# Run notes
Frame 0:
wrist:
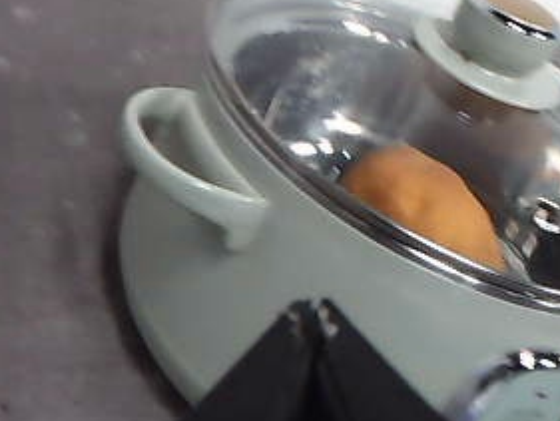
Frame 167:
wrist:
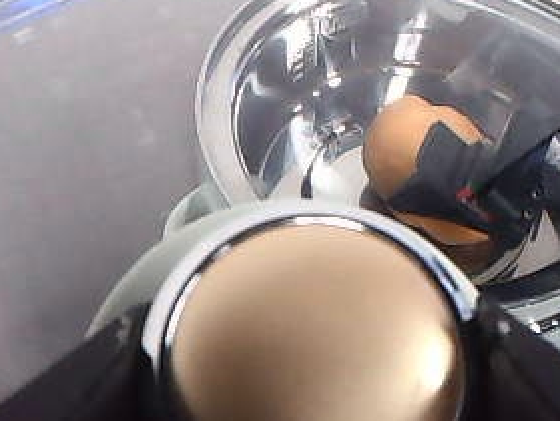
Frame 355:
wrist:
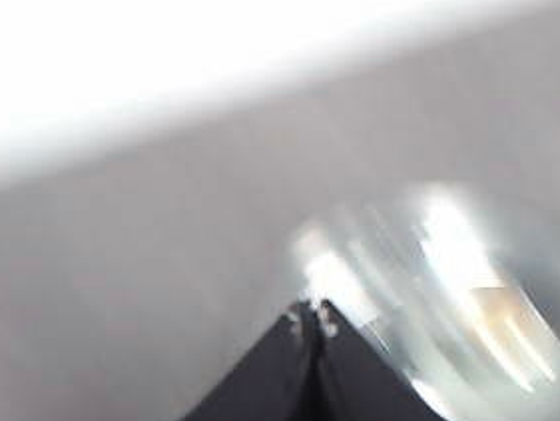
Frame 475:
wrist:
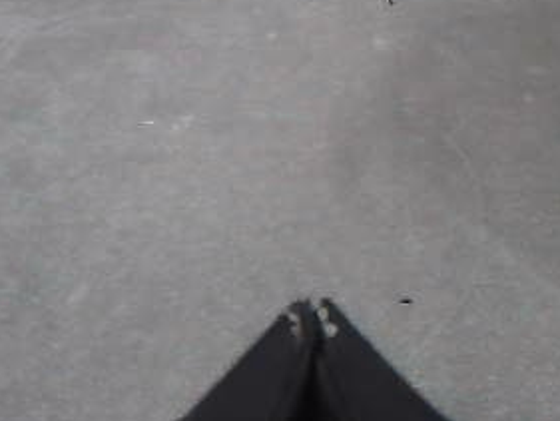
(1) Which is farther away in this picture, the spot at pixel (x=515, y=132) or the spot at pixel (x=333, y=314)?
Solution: the spot at pixel (x=515, y=132)
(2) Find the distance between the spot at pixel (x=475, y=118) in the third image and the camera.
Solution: approximately 80.0 cm
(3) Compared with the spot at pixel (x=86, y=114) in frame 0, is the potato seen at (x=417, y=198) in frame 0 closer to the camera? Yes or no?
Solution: yes
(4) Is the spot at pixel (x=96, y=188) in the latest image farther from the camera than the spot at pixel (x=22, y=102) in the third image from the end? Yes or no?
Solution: no
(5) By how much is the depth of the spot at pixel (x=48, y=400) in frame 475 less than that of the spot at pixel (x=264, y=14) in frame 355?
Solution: 59.2 cm
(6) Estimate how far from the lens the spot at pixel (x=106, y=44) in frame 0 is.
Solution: approximately 62.6 cm
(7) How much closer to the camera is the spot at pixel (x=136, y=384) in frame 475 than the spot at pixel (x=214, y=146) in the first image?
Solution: 4.6 cm
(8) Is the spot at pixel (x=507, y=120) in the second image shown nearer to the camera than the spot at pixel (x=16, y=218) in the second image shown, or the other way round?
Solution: the spot at pixel (x=507, y=120) in the second image shown
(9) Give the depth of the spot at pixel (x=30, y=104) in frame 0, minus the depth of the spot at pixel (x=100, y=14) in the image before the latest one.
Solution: -27.3 cm
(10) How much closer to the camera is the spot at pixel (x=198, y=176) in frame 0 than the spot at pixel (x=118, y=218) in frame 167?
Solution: 20.6 cm
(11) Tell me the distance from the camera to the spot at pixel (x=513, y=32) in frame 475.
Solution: approximately 45.9 cm
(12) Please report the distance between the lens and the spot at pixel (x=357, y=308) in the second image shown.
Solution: approximately 11.5 cm
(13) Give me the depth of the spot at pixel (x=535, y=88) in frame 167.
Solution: approximately 26.0 cm
